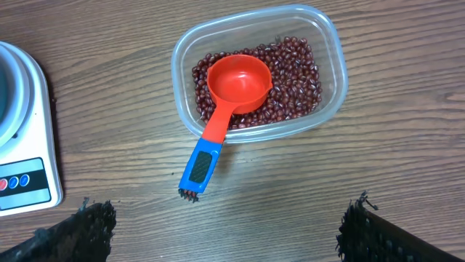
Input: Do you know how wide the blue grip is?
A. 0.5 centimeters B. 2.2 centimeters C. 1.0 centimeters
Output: B
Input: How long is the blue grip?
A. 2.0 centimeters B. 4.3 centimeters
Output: B
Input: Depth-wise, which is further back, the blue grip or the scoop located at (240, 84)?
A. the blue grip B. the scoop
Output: B
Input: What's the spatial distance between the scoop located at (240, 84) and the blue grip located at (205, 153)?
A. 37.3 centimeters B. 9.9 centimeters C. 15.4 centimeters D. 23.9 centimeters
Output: B
